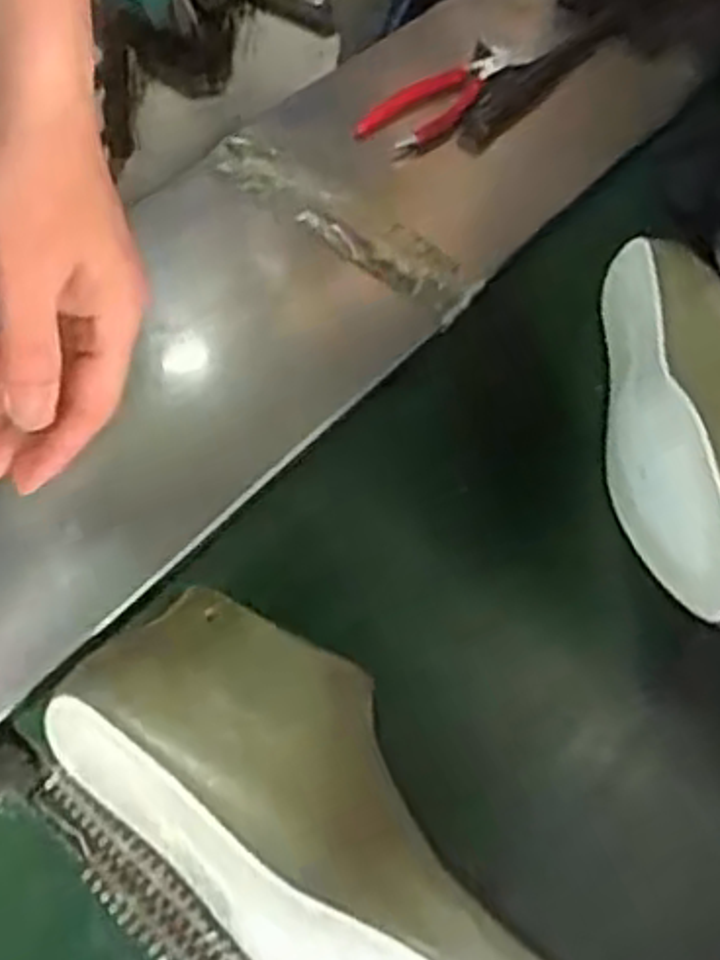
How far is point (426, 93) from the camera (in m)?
0.910
